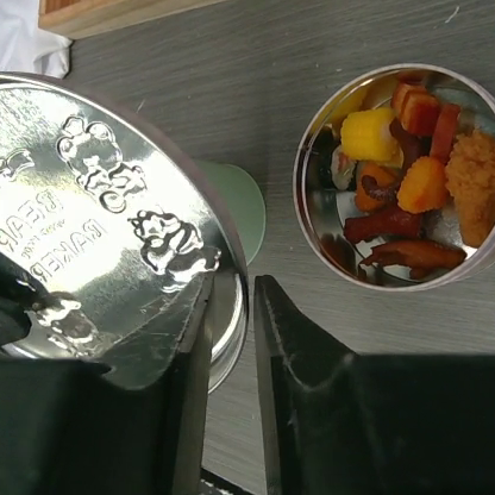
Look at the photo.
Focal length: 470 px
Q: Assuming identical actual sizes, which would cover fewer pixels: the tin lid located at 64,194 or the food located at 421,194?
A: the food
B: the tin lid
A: A: the food
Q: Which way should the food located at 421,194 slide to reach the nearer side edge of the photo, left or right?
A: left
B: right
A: B: right
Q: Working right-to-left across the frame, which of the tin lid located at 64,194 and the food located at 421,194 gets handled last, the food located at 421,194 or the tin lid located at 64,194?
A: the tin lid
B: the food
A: A: the tin lid
